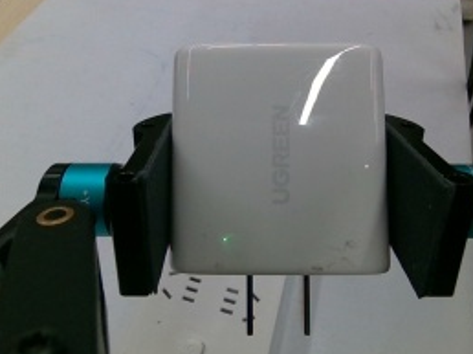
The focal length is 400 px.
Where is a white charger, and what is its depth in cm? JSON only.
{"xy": [279, 149], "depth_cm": 8.2}
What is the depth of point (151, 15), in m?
0.474
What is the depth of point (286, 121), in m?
0.083
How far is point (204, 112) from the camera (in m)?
0.084
